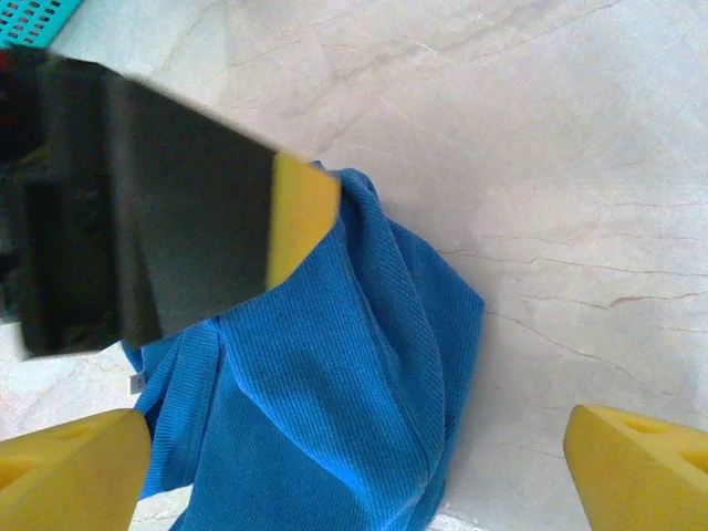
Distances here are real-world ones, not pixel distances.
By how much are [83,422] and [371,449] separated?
0.090 metres

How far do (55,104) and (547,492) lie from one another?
0.682 ft

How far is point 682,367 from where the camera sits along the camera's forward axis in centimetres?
16.0

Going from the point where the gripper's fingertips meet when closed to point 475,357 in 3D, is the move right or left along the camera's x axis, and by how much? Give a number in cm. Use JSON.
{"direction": "right", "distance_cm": 5.2}

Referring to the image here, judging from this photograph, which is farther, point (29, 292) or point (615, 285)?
point (615, 285)

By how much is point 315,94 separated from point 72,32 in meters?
0.333

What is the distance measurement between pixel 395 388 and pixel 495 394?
69 mm

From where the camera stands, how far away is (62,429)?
3.17 inches

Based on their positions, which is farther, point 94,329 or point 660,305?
point 660,305

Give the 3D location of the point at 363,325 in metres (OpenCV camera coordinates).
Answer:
(0.005, 0.020, 0.150)

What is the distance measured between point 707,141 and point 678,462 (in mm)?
152

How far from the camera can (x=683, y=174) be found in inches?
6.53

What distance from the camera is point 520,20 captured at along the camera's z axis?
8.06 inches

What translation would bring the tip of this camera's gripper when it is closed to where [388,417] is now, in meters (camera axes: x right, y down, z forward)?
(0.012, 0.015, 0.052)

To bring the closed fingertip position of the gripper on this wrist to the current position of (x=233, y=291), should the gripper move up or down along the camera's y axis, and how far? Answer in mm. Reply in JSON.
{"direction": "up", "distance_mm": 29}

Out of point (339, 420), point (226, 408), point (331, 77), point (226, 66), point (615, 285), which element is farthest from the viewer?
point (226, 66)

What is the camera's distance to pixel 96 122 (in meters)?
0.084

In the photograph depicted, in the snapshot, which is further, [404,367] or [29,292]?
[404,367]

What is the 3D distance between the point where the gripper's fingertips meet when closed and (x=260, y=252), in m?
0.047

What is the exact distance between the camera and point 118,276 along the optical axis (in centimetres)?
9.5

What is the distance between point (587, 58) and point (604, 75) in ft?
0.038

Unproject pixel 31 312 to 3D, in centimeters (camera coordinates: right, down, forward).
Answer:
(-6.6, 1.0, 9.0)

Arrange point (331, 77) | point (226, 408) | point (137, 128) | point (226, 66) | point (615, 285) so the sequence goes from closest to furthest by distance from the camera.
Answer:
point (137, 128) < point (615, 285) < point (226, 408) < point (331, 77) < point (226, 66)

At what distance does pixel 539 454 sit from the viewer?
181 millimetres

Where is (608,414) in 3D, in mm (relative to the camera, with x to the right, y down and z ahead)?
(50, 28, 83)

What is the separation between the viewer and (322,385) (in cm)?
14.8

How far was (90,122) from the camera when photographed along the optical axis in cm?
8.4
